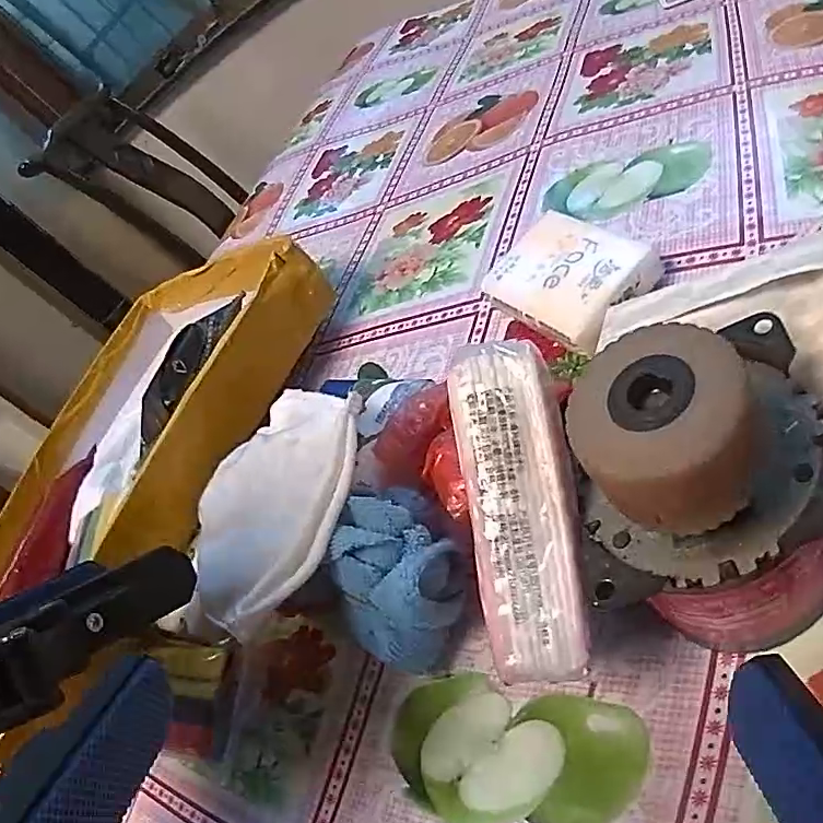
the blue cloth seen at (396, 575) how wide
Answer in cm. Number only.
5
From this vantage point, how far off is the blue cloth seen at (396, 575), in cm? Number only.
19
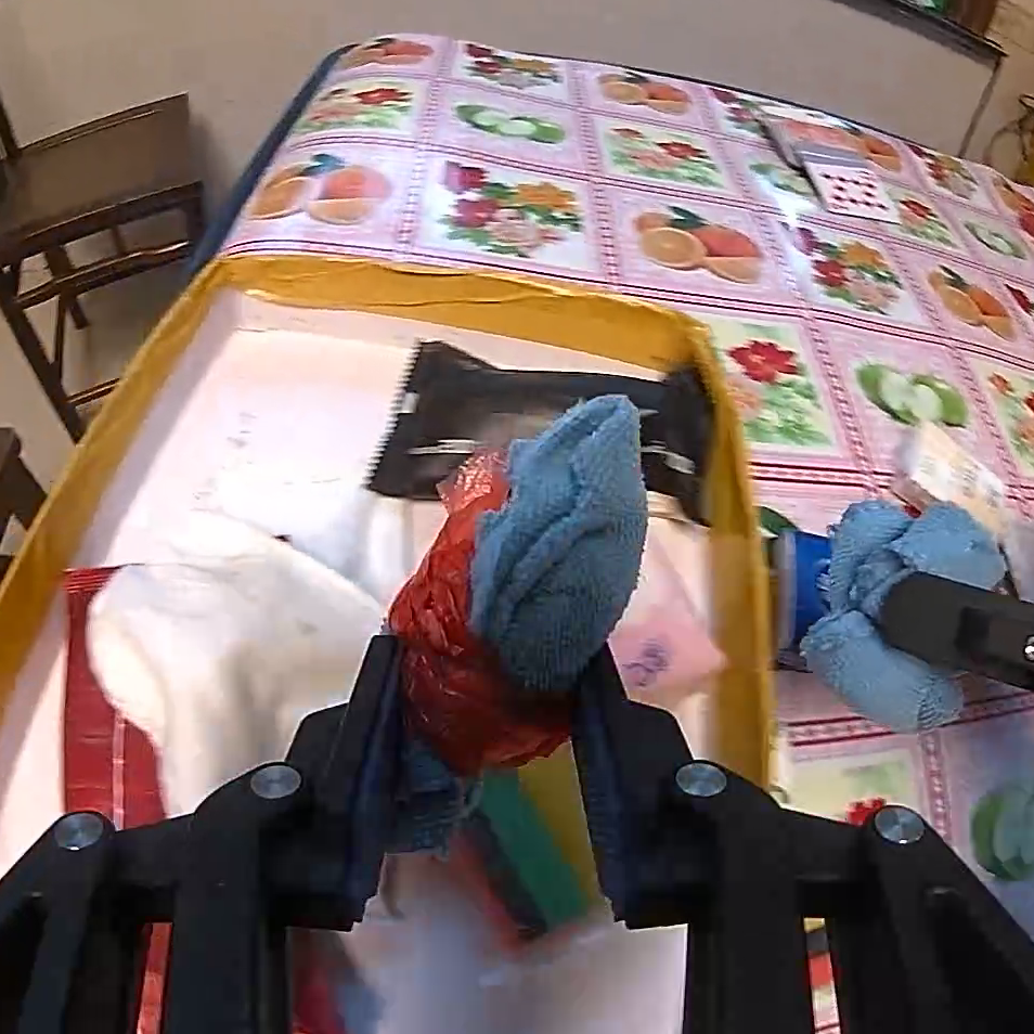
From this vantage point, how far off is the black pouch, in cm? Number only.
25
